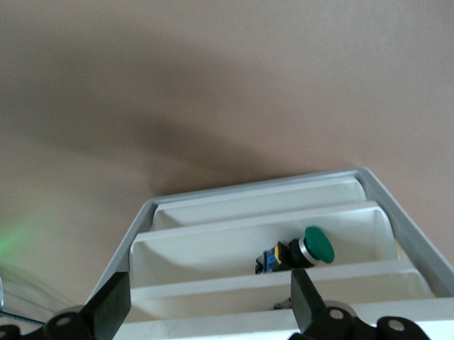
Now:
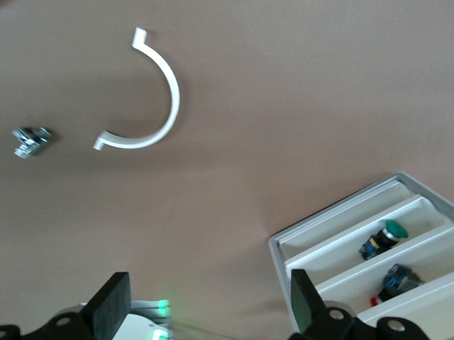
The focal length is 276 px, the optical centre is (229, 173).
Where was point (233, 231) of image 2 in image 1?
[100, 169]
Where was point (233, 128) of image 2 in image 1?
out of view
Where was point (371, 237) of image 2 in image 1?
[277, 244]
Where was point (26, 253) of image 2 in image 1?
out of view
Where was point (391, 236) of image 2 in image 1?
[306, 253]
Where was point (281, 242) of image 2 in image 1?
[159, 209]
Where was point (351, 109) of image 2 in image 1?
[324, 28]
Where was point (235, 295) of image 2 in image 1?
[94, 261]
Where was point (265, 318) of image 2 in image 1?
hidden
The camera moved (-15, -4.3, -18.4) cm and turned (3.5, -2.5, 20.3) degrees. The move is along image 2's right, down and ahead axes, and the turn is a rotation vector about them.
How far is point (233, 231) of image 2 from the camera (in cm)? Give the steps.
Match in image 1: (100, 169)
Lens distortion: small
With the camera's turn undone = (100, 169) rotated by (-3.5, 2.5, -20.3) degrees = (123, 228)
Parallax in x = 123 - 233 = -110 px
Pixels from centre = 123 - 229 = -106 px
Depth = (focal length * move right - pixels from centre * move ahead) / parallax = (276 * (-15) - (-106) * (-18.4)) / (-110) = (-4140 - 1950.4) / (-110) = -6090.4 / (-110) = 55.4 cm
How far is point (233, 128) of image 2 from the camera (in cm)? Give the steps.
Match in image 1: out of view, so can't triangulate
Estimated depth: about 45.6 cm
